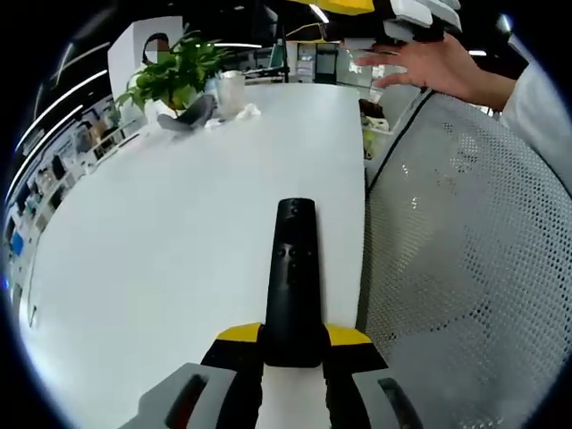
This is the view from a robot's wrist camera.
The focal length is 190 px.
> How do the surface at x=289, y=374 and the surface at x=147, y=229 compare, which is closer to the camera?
surface at x=289, y=374
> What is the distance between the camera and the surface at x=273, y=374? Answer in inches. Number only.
3.9
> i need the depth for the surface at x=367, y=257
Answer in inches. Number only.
7.4
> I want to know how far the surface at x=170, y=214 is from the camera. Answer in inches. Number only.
7.8
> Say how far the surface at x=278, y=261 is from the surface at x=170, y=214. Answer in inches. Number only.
6.6
